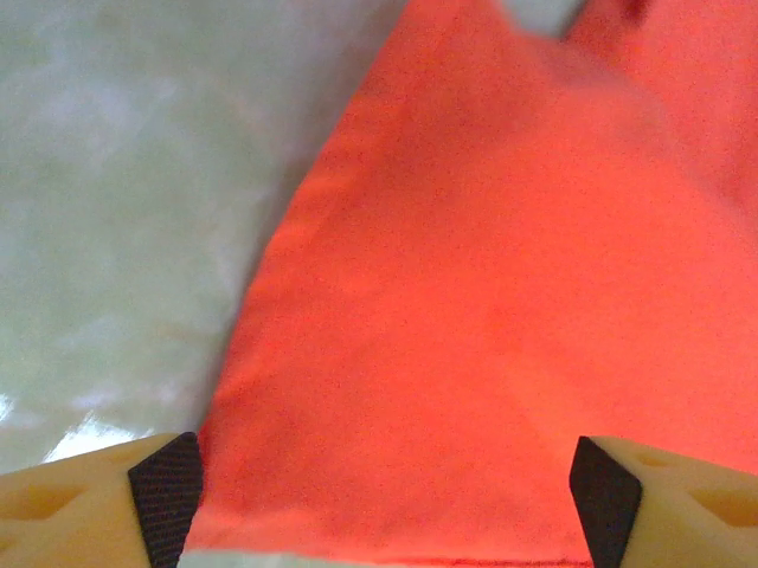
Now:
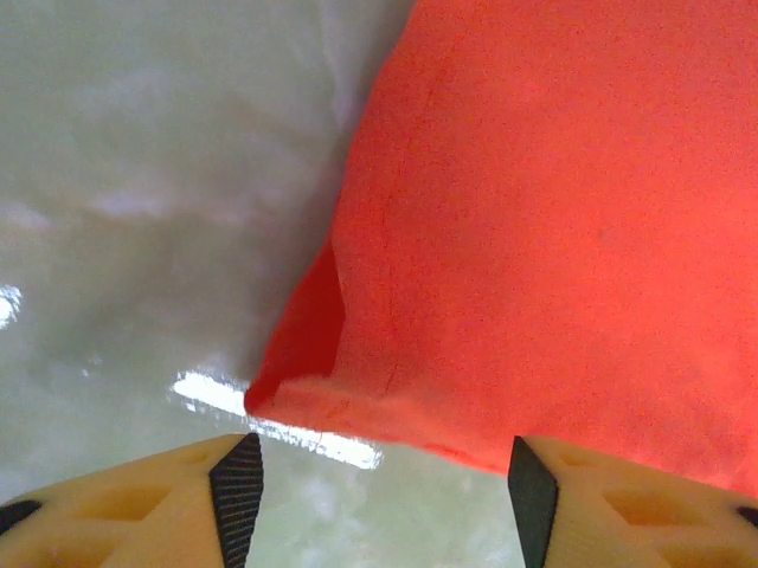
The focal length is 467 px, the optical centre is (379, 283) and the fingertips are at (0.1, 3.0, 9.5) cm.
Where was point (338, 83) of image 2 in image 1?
[230, 297]
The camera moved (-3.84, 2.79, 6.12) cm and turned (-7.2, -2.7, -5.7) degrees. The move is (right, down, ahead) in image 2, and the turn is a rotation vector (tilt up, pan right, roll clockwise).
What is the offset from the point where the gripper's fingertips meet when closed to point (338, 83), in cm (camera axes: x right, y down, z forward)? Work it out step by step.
Match in image 1: (230, 297)
Lens distortion: small
Corrected for the turn = (230, 297) rotated by (7.2, 2.7, 5.7) degrees = (255, 225)
Disparity in y = 225 - 83 = 142 px
Pixels from centre = 225 - 283 = -58 px
Depth = (focal length · move down - pixels from centre · move ahead) / disparity = (467 · 2.79 - (-58) · 6.12) / 142 = (1302.93 - (-354.96)) / 142 = 1657.89 / 142 = 11.7 cm
Right of the camera = (x - centre x) · depth / focal length = (338 - 379) · 11.7 / 467 = -1.0 cm
Down from the camera = (y - centre y) · depth / focal length = (83 - 283) · 11.7 / 467 = -5.0 cm
Offset = (right, down, depth) - fingertips = (-1.0, -5.0, 11.7) - (0.1, 3.0, 9.5) = (-1.1, -8.0, 2.2) cm
If I closed now, would that point be between the fingertips? no
